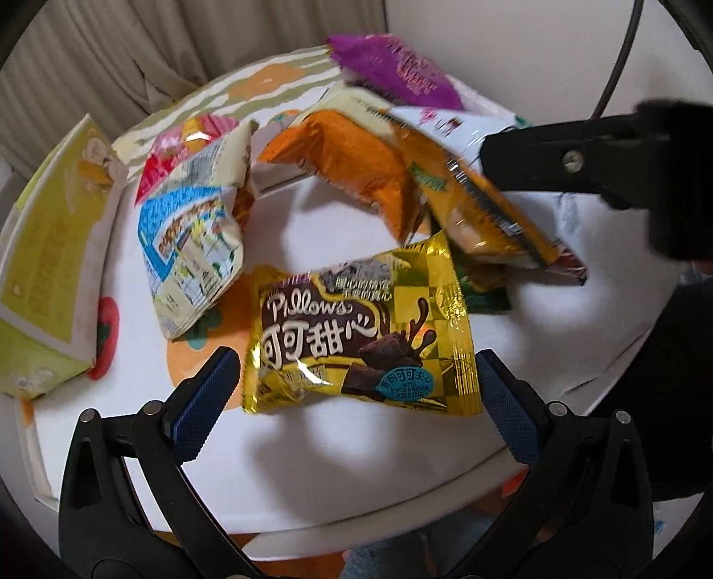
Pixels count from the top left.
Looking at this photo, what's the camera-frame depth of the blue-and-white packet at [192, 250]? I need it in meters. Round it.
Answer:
Approximately 0.12 m.
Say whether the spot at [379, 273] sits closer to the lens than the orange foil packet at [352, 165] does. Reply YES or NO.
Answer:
YES.
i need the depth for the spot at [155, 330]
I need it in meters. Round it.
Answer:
Approximately 0.18 m.
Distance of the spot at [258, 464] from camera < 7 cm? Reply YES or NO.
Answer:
NO.
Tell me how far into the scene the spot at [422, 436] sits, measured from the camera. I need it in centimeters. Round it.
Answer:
Approximately 12 cm.
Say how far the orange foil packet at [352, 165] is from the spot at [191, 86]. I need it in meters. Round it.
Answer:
Approximately 1.33 m.
